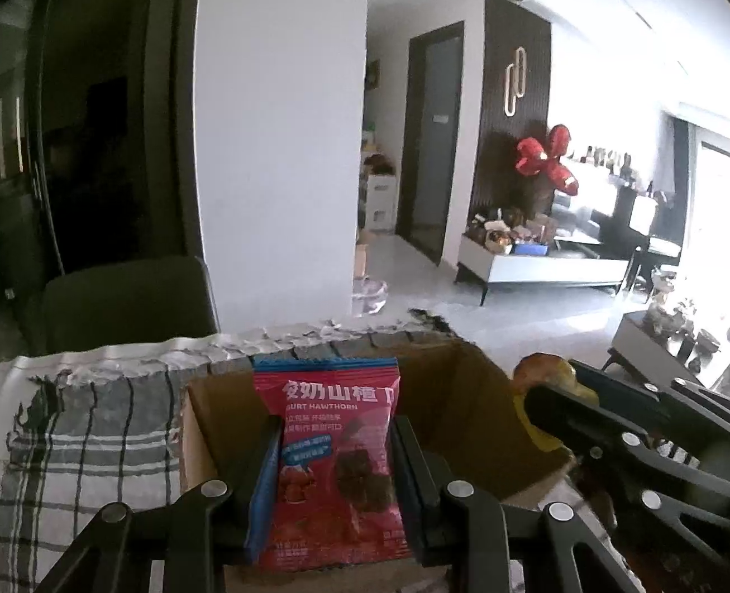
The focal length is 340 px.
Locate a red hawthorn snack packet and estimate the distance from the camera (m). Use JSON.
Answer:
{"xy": [332, 461], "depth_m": 0.101}

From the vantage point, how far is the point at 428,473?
0.270ft

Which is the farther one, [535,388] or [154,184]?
[154,184]

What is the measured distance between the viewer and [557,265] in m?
2.329

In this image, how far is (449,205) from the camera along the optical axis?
8.468 ft

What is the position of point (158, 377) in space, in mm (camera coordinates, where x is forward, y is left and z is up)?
(413, 292, -108)

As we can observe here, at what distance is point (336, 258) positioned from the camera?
4.555 feet

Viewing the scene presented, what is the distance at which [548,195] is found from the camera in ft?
7.442

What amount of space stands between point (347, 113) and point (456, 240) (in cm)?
164.2

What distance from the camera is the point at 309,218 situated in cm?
126.8

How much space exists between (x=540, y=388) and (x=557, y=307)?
2729 mm

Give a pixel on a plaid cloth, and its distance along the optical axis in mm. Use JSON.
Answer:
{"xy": [89, 450], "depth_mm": 279}

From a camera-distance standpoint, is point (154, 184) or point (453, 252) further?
point (453, 252)

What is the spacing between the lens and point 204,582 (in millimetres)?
41

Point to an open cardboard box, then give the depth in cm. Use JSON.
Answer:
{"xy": [458, 405], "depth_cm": 30.0}

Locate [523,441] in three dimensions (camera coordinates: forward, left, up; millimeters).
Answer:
(223, -122, -105)

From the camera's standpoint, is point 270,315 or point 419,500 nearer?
point 419,500

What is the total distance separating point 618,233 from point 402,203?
7.574ft

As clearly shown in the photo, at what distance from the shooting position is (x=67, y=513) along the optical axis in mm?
199

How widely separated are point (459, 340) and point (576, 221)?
10.380 ft

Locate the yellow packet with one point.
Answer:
(544, 366)
